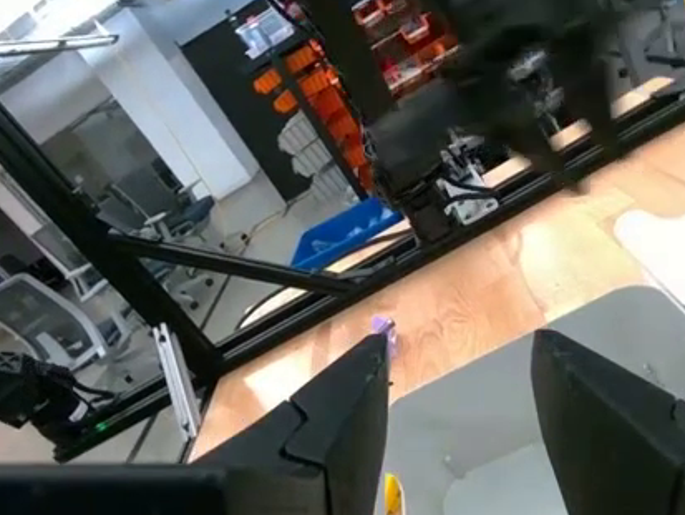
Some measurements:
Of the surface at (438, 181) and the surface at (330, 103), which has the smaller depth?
the surface at (438, 181)
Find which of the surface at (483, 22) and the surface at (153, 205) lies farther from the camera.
the surface at (153, 205)
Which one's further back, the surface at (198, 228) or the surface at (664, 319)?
the surface at (198, 228)
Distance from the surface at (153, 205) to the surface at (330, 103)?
2.79 metres
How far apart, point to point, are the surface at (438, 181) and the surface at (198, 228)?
4.33 metres
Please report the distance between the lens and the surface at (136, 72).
4.70 metres
